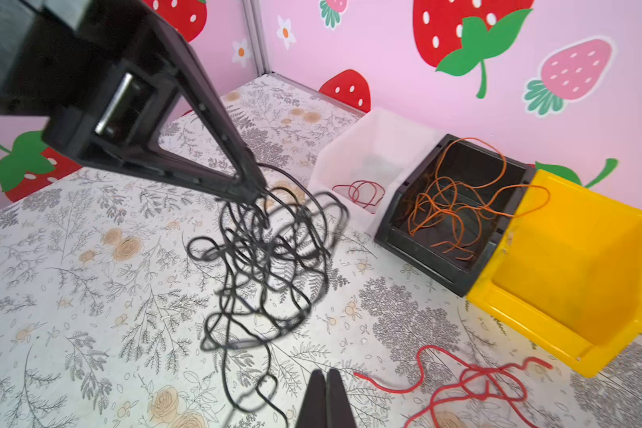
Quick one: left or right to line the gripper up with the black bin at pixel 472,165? right
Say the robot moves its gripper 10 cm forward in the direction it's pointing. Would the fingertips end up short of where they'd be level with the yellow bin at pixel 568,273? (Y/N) Y
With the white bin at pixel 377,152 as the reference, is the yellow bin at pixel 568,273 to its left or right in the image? right
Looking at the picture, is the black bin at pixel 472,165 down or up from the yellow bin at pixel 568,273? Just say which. up
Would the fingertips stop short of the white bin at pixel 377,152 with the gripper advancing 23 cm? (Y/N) Y
